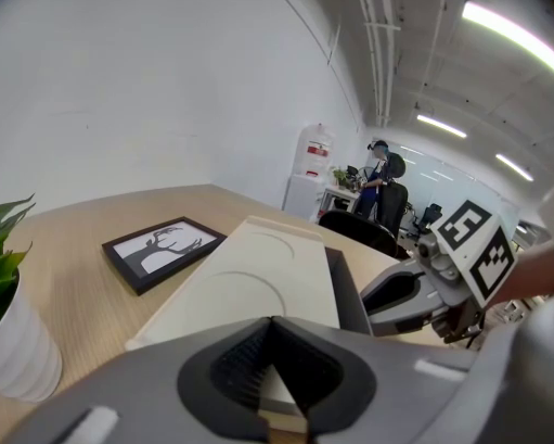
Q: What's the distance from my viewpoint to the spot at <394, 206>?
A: Approx. 105 cm
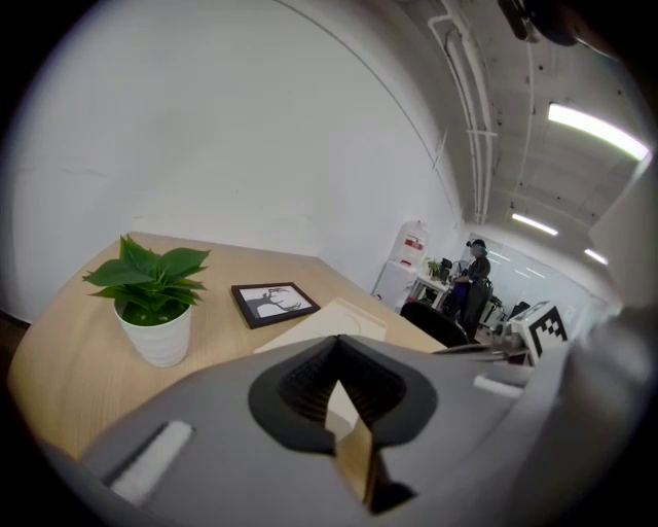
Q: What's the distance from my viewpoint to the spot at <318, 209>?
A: Approx. 90 cm
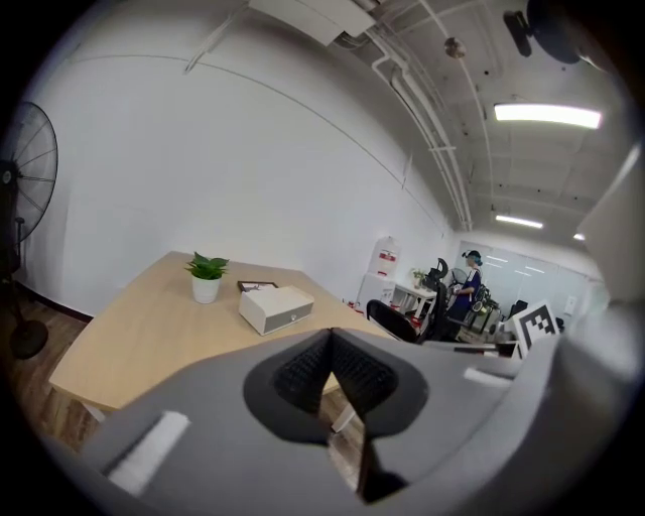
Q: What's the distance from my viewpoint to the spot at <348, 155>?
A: Approx. 131 cm
